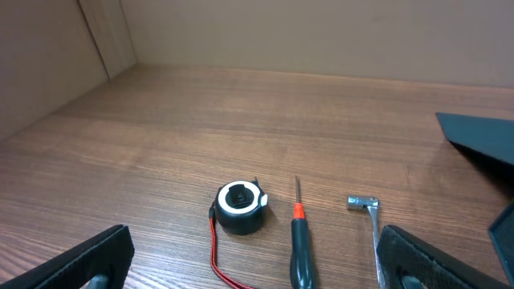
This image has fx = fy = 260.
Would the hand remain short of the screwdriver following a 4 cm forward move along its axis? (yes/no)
Yes
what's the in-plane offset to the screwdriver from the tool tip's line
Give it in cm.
Right 3.8 cm; down 12.4 cm
